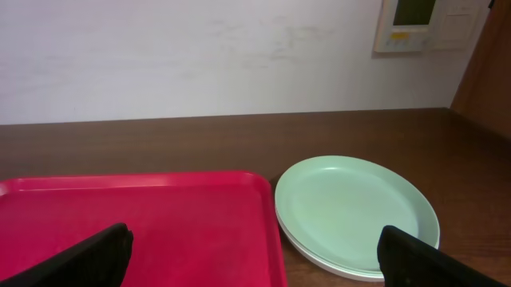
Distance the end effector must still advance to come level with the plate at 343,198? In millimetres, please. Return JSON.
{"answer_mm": 218}
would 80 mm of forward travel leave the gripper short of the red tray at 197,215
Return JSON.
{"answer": true}
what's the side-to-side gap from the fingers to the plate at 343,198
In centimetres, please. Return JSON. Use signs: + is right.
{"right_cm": 12.2}
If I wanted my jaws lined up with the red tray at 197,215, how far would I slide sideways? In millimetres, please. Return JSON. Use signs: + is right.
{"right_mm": -73}
